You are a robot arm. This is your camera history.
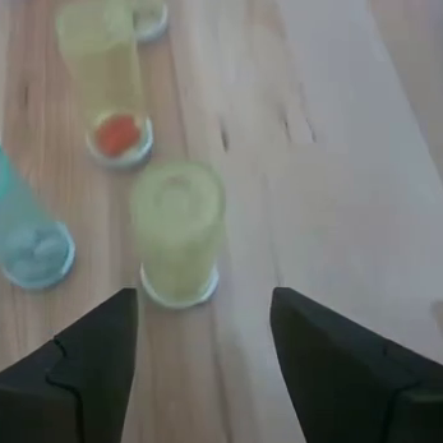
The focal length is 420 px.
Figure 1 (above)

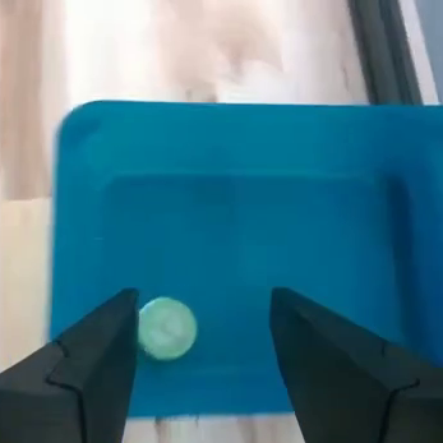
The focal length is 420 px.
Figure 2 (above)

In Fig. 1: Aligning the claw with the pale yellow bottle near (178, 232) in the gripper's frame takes 8 mm to the left and 22 mm up.
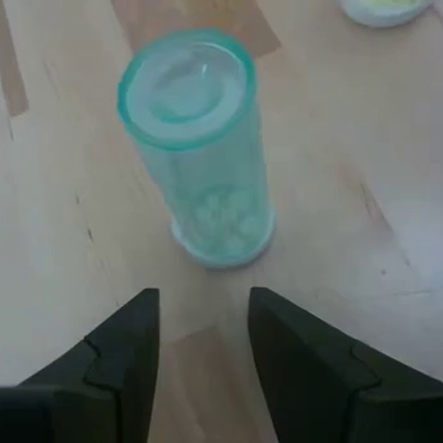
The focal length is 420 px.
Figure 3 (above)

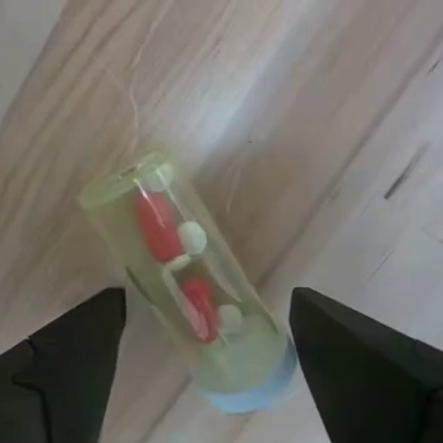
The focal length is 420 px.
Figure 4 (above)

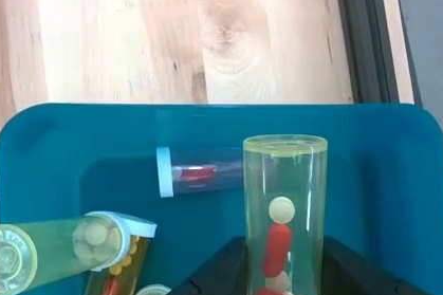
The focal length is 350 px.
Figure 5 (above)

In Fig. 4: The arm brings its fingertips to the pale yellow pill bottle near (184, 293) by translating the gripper 6 mm to the left, 9 mm up and 11 mm back.
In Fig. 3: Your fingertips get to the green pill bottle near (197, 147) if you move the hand 6 mm to the left, 46 mm up and 33 mm back.
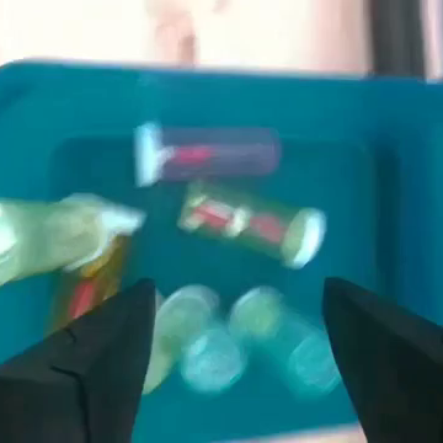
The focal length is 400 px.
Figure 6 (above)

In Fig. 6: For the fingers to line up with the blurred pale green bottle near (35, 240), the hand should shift 59 mm to the left.
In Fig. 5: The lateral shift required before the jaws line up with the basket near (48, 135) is 91 mm to the left.
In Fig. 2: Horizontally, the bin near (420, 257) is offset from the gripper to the right.
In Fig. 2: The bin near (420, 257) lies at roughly 217 mm from the camera.
